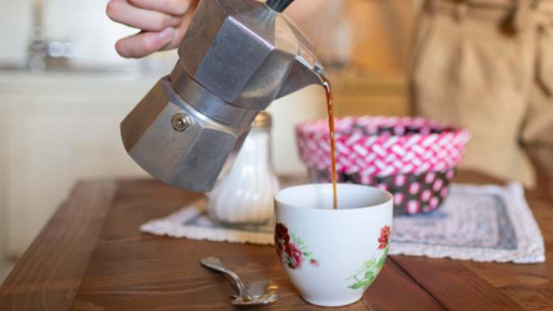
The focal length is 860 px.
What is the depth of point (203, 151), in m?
0.629
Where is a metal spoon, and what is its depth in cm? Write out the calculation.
Location: (243, 290)
Edges: (200, 259), (274, 302)
Size in the image = √((274 - 200)² + (302 - 259)²) = 86 px
Physical size ≈ 6.3 cm
Distance = focal length · physical size / size in the image = 860 · 6.3 / 86 = 63.0 cm
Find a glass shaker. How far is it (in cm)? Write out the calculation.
Location: (247, 179)
Edges: (233, 222), (268, 113)
Size in the image = √((268 - 233)² + (222 - 113)²) = 114 px
Physical size ≈ 10.6 cm
Distance = focal length · physical size / size in the image = 860 · 10.6 / 114 = 80.0 cm
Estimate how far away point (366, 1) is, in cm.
253.5
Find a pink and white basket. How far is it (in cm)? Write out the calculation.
Location: (388, 155)
Edges: (299, 141), (456, 166)
Size in the image = √((456 - 299)² + (166 - 141)²) = 159 px
Physical size ≈ 15.0 cm
Distance = focal length · physical size / size in the image = 860 · 15.0 / 159 = 81.1 cm
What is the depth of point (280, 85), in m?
0.631
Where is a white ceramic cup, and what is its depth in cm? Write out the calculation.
Location: (332, 239)
Edges: (324, 305), (339, 184)
Size in the image = √((339 - 324)² + (305 - 184)²) = 122 px
Physical size ≈ 8.7 cm
Distance = focal length · physical size / size in the image = 860 · 8.7 / 122 = 61.3 cm
